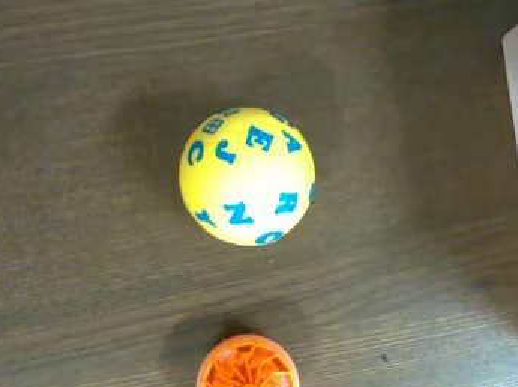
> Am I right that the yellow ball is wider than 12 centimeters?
No.
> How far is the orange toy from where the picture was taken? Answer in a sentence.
The depth of the orange toy is 24.0 centimeters.
